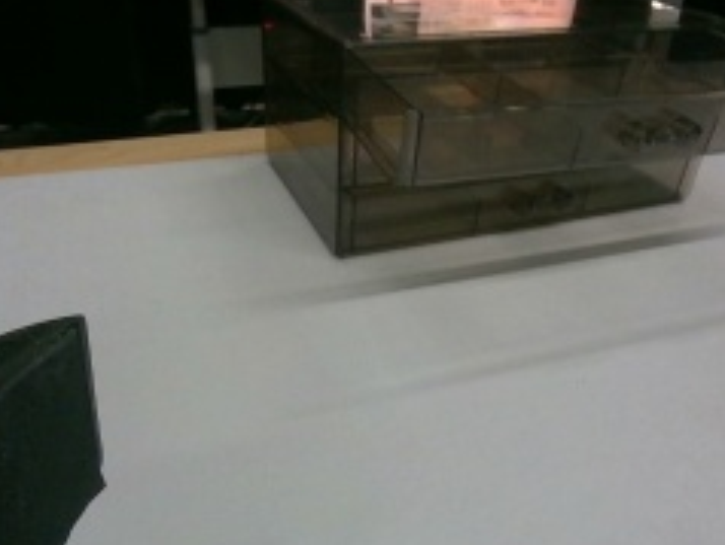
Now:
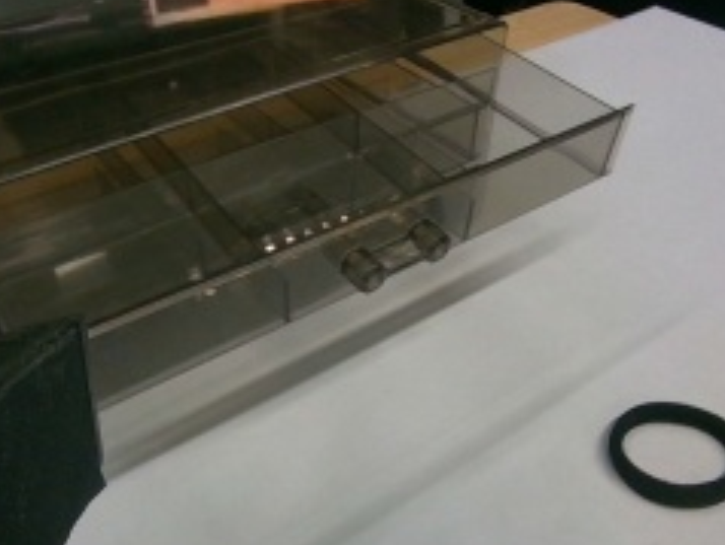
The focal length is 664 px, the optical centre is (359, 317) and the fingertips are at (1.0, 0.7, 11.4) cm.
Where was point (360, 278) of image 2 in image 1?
[633, 140]
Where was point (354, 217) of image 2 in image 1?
[636, 96]
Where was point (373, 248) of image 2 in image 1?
[643, 123]
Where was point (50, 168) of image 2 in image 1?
[422, 44]
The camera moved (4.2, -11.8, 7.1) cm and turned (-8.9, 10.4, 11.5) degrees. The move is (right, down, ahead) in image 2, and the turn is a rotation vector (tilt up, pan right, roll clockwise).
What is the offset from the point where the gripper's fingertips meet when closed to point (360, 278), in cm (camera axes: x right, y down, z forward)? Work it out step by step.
Match in image 1: (633, 140)
Lens distortion: small
With the camera's turn undone = (633, 140) rotated by (8.9, -10.4, -11.5) degrees = (462, -4)
Parallax in y = -4 - 278 = -282 px
Pixels from centre = -4 - 317 = -321 px
Depth = (focal length * move down - pixels from centre * move ahead) / parallax = (664 * (-11.8) - (-321) * 7.1) / (-282) = (-7835.2 - (-2279.1)) / (-282) = -5556.1 / (-282) = 19.7 cm
Right of the camera = (x - centre x) * depth / focal length = (360 - 359) * 19.7 / 664 = 0.0 cm
Down from the camera = (y - centre y) * depth / focal length = (278 - 317) * 19.7 / 664 = -1.2 cm
Offset = (right, down, depth) - fingertips = (0.0, -1.2, 19.7) - (1.0, 0.7, 11.4) = (-1.0, -1.9, 8.3) cm
Between the fingers? no
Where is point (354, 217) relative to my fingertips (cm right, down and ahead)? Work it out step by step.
Match in image 1: (636, 96)
Lens distortion: small
With the camera's turn undone = (636, 96) rotated by (8.9, -10.4, -11.5) degrees = (458, -51)
Parallax in y = -51 - 217 = -268 px
Pixels from centre = -51 - 317 = -368 px
Depth = (focal length * move down - pixels from centre * move ahead) / parallax = (664 * (-11.8) - (-368) * 7.1) / (-268) = (-7835.2 - (-2612.8)) / (-268) = -5222.4 / (-268) = 19.5 cm
Right of the camera = (x - centre x) * depth / focal length = (354 - 359) * 19.5 / 664 = -0.1 cm
Down from the camera = (y - centre y) * depth / focal length = (217 - 317) * 19.5 / 664 = -2.9 cm
Offset = (right, down, depth) - fingertips = (-0.1, -2.9, 19.5) - (1.0, 0.7, 11.4) = (-1.1, -3.6, 8.1) cm
Between the fingers? no
